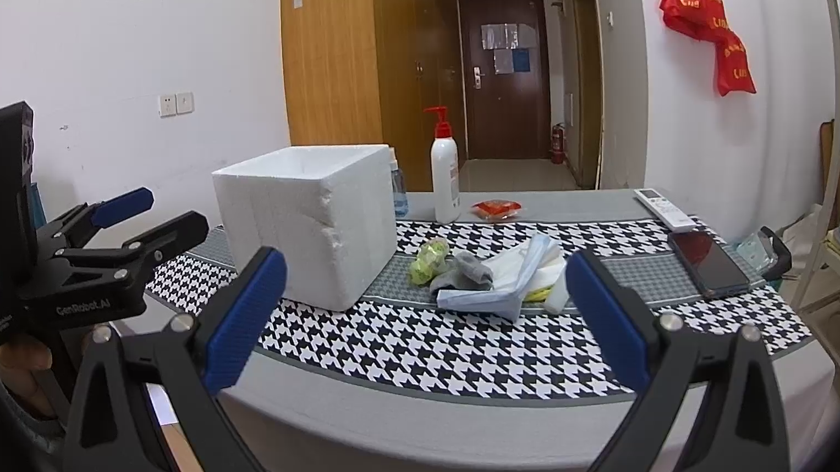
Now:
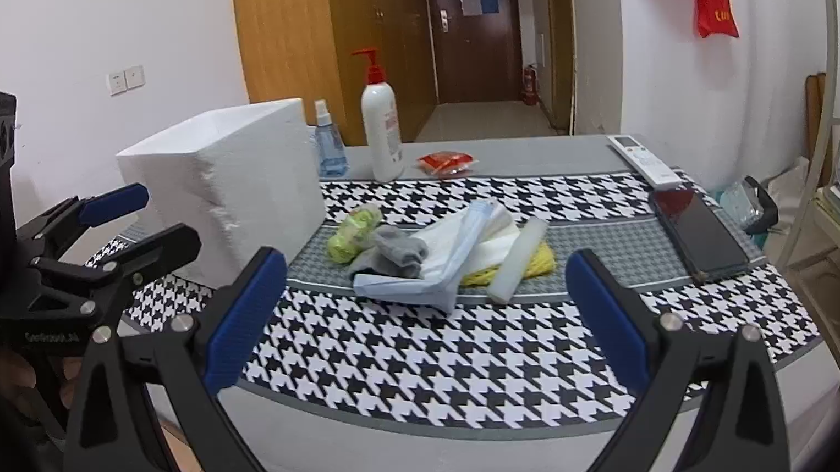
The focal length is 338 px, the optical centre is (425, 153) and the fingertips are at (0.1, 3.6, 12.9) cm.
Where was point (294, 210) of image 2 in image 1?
[377, 239]
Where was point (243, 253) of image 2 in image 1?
[341, 268]
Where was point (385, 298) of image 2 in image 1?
[465, 308]
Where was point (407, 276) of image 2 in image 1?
[484, 290]
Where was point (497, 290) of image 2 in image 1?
[551, 304]
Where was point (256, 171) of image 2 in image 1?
[357, 201]
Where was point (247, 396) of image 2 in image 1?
[345, 387]
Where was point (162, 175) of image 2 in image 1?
[272, 196]
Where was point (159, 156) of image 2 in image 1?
[274, 179]
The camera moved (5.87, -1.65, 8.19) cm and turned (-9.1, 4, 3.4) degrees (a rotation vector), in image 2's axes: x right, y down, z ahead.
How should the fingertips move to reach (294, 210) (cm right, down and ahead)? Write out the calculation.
In image 1: (377, 239)
Lens distortion: too large to triangulate
Depth ≈ 35.0 cm
Right of the camera ≈ -14.5 cm
Down from the camera ≈ 6.3 cm
From the fingertips = (right, down, depth) − fingertips = (-14.5, 6.3, 35.0) − (0.1, 3.6, 12.9) = (-14.6, 2.7, 22.1) cm
Between the fingers? no
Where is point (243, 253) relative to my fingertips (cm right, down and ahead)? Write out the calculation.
In image 1: (341, 268)
Lens distortion: too large to triangulate
Depth ≈ 26.5 cm
Right of the camera ≈ -16.5 cm
Down from the camera ≈ 9.1 cm
From the fingertips = (right, down, depth) − fingertips = (-16.5, 9.1, 26.5) − (0.1, 3.6, 12.9) = (-16.6, 5.5, 13.6) cm
Between the fingers? no
